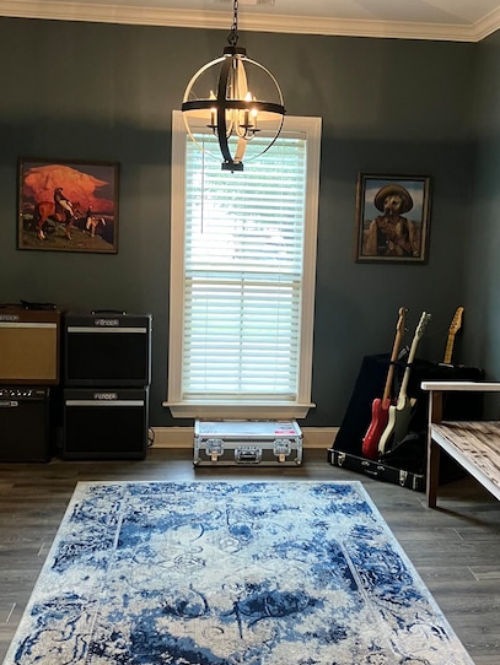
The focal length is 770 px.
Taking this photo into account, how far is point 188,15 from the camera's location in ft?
15.4

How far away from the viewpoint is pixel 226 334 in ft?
16.7

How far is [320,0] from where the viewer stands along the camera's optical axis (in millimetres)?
4320

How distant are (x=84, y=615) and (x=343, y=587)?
104 centimetres

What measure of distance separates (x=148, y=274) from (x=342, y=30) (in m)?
1.98

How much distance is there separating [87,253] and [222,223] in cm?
88

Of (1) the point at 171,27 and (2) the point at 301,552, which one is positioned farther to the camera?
(1) the point at 171,27

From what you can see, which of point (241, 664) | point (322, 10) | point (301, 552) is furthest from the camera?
point (322, 10)

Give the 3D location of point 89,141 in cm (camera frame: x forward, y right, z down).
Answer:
(486, -101, -120)

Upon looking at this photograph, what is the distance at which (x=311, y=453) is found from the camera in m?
5.09

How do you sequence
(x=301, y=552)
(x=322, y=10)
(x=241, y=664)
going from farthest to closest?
(x=322, y=10)
(x=301, y=552)
(x=241, y=664)

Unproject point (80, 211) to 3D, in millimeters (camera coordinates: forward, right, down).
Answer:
(4893, -1064, -764)

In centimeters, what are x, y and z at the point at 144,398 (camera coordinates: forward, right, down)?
(473, -64, 40)

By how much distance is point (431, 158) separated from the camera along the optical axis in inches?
196

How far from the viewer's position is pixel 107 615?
2.99 metres

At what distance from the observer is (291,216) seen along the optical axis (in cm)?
499

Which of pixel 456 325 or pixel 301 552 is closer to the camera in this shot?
pixel 301 552

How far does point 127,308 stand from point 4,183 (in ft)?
3.55

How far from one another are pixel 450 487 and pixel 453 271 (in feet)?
4.79

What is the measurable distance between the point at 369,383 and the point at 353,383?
0.25 metres

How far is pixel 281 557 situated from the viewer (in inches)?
138

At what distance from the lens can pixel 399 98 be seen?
4902 millimetres
